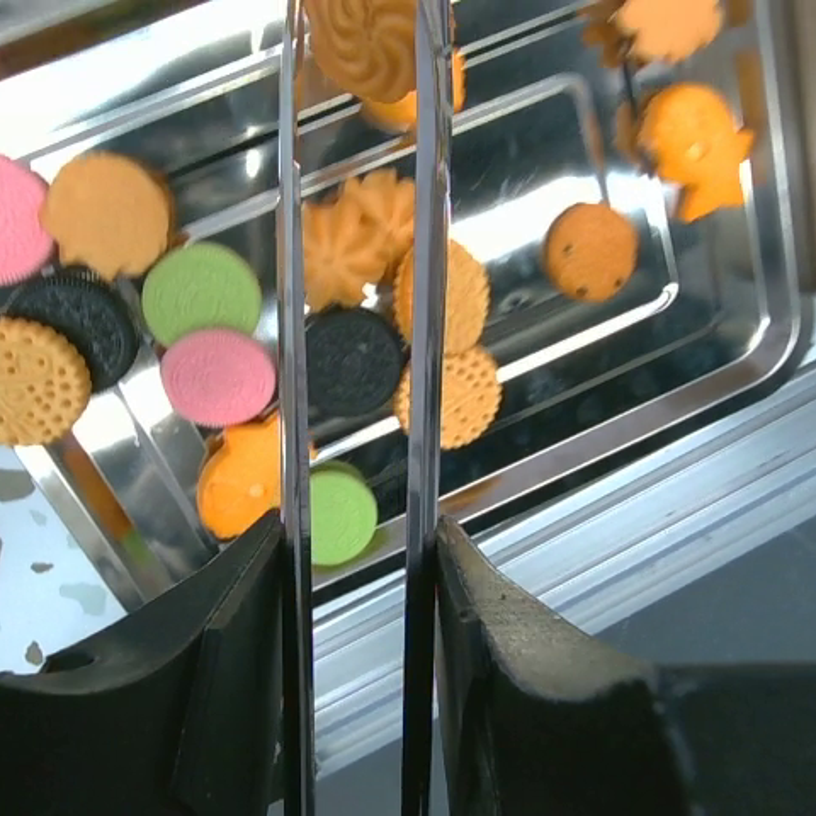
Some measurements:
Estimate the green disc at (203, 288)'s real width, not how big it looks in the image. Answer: Maybe 1.2 inches.
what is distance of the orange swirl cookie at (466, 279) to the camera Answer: The orange swirl cookie at (466, 279) sits about 10.4 inches away.
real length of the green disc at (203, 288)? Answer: 1.7 inches, roughly.
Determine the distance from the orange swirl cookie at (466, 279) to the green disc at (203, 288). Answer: Estimated: 4.0 inches.
